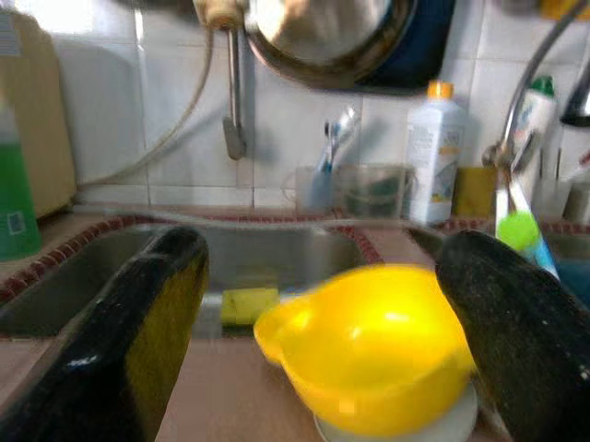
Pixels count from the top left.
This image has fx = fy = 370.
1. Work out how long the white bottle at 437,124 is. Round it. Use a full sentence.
Based on the photo, the length of the white bottle at 437,124 is estimated at 23 centimeters.
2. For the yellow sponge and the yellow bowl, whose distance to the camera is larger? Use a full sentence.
Of the two, the yellow sponge and the yellow bowl, the farther is the yellow sponge.
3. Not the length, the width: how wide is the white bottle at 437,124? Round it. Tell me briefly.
Edge to edge, the white bottle at 437,124 spans 8 centimeters.
